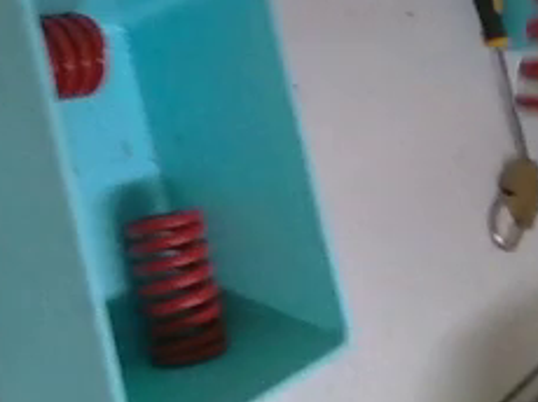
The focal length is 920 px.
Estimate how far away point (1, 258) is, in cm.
26.9
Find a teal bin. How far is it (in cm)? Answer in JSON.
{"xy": [188, 125], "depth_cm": 35.1}
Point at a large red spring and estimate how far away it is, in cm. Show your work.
Pixel: (178, 293)
Endpoints: (160, 216), (194, 362)
Size in pixels = √((194 - 160)² + (362 - 216)²) = 150 px
Actual size ≈ 5.2 cm
Depth = focal length × actual size / size in pixels = 920 × 5.2 / 150 = 31.9 cm
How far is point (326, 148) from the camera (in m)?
0.456
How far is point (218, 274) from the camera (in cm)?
35.0
